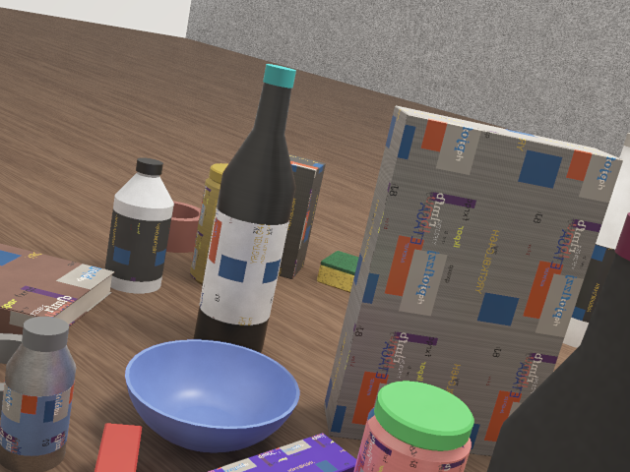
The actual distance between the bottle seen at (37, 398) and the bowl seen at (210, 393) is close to 18 cm.
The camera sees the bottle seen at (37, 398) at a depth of 51 cm.
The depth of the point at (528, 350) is 64 cm.
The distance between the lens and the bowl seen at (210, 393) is 66 cm.
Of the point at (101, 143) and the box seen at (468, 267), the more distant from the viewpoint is the point at (101, 143).
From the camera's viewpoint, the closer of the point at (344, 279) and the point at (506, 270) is the point at (506, 270).
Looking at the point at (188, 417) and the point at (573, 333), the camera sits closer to the point at (188, 417).
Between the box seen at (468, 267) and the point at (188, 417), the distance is 27 cm.
